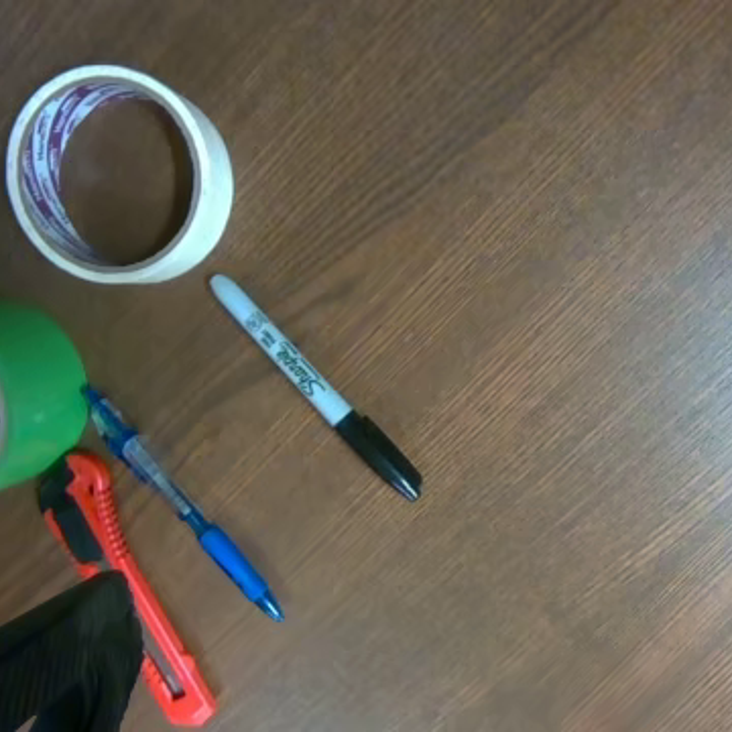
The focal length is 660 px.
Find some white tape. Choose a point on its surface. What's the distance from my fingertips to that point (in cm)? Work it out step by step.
Where the fingertips would meet: at (456, 606), depth ≈ 9.5 cm
White tape: at (86, 88), depth ≈ 28.3 cm
Forward = object depth − fingertip depth = 28.3 − 9.5 = 18.8 cm
Right of the fingertips ≈ -16.1 cm
Down from the fingertips ≈ -15.4 cm
Total distance = √(forward² + right² + down²) = √(18.8² + (-16.1)² + (-15.4)²) = 29.2 cm
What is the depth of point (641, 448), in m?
0.304
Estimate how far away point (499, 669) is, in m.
0.321
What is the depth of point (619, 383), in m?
0.301
